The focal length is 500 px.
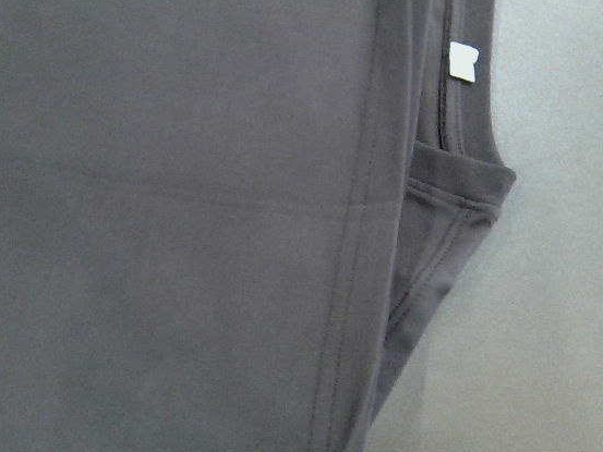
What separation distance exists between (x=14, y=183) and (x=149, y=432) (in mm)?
107

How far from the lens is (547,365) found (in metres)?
0.189

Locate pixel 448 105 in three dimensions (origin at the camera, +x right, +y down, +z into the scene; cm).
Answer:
(6.5, -5.4, 22.5)

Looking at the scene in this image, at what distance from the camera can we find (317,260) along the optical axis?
194mm

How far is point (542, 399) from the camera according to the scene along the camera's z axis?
185 mm

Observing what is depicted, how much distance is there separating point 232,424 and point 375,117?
0.136 m

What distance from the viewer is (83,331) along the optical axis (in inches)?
6.98

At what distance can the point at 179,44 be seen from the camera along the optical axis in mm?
222

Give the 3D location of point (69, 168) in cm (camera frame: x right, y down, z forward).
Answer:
(-9.1, -2.3, 19.7)

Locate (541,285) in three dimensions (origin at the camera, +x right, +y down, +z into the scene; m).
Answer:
(0.095, 0.024, 0.200)

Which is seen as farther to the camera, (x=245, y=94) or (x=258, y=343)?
(x=245, y=94)

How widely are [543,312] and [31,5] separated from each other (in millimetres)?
252

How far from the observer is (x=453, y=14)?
243 mm

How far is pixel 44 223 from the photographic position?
0.188m

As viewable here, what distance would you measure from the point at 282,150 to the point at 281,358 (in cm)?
8.4

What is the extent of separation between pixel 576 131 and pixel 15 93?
242 millimetres

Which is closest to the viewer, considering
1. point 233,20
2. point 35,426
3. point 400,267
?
point 35,426

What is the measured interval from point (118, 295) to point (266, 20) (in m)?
0.138

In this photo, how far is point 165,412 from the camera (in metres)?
0.170

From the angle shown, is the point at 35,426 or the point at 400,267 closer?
the point at 35,426

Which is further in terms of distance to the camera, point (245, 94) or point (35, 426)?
point (245, 94)

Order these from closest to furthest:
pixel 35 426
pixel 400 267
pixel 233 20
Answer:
pixel 35 426
pixel 400 267
pixel 233 20

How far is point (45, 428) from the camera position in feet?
0.541
